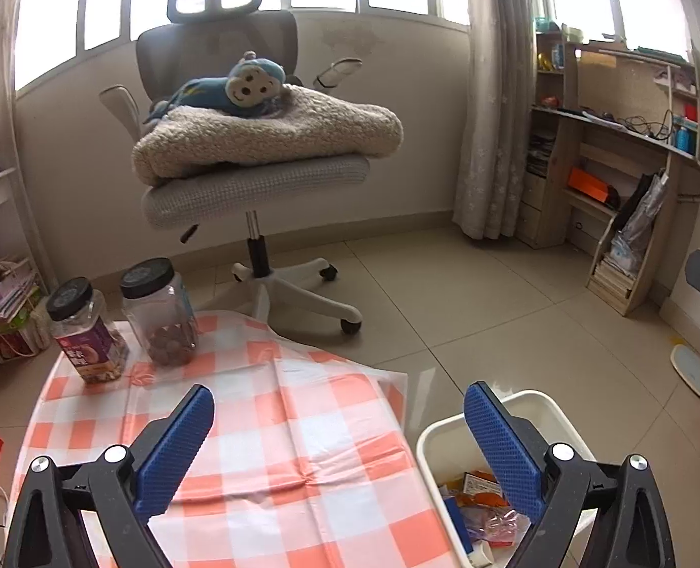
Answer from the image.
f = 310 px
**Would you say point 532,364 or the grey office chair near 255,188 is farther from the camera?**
point 532,364

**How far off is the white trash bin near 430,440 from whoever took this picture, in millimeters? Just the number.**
352

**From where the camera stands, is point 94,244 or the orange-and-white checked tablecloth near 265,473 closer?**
orange-and-white checked tablecloth near 265,473

